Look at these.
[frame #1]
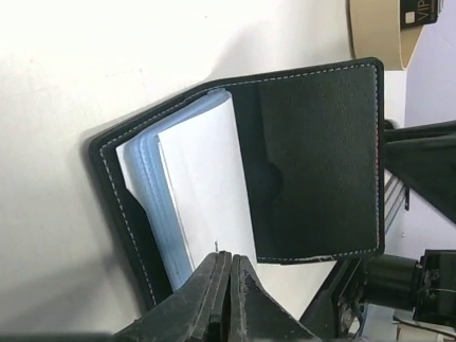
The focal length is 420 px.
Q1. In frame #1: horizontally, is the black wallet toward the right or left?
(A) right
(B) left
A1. A

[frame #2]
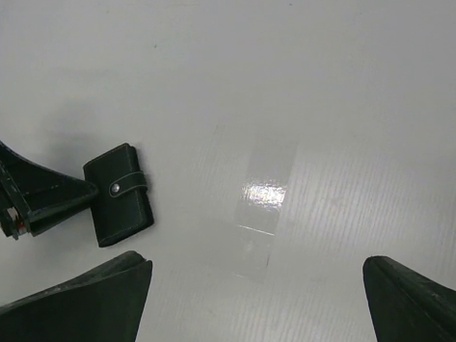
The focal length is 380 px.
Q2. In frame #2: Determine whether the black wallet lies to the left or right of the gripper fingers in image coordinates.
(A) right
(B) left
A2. B

